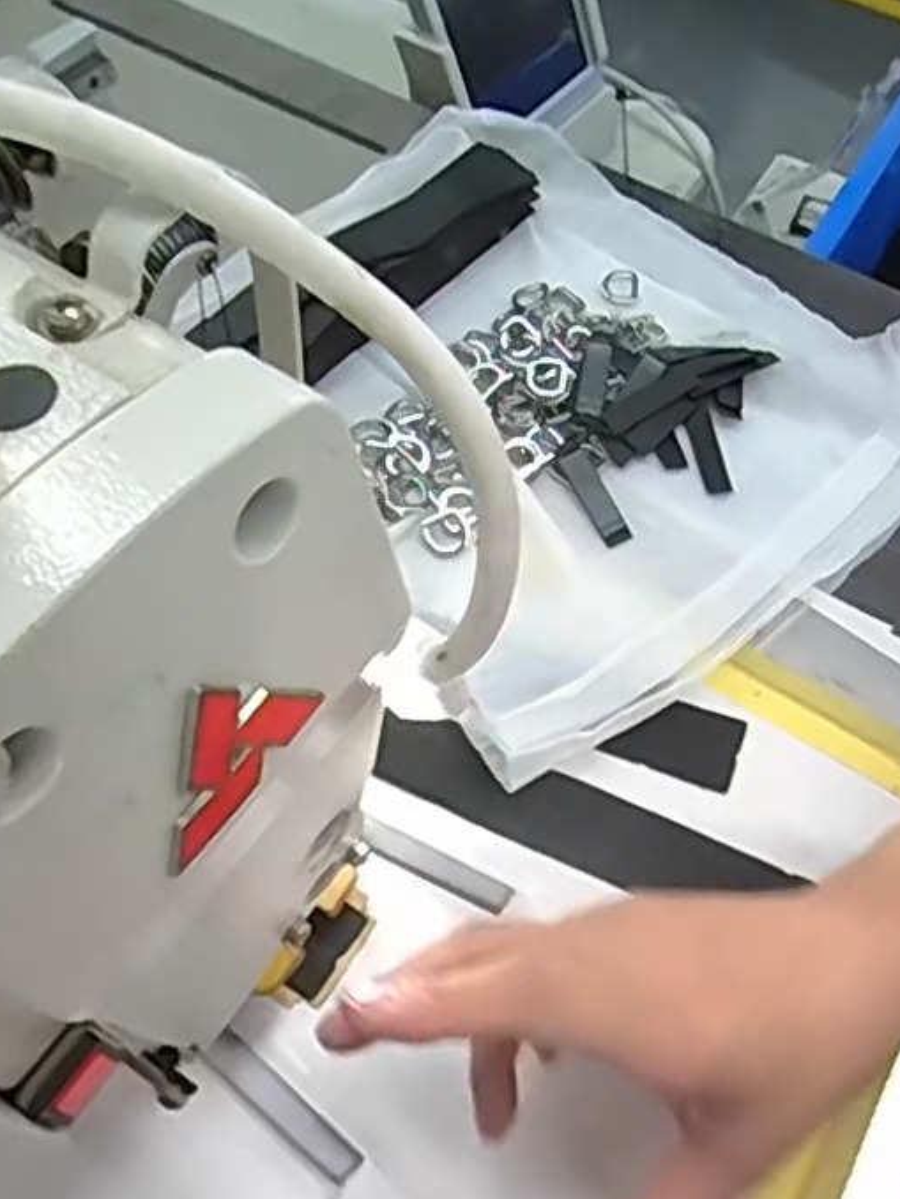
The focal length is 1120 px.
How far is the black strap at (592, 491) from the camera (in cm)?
47.7
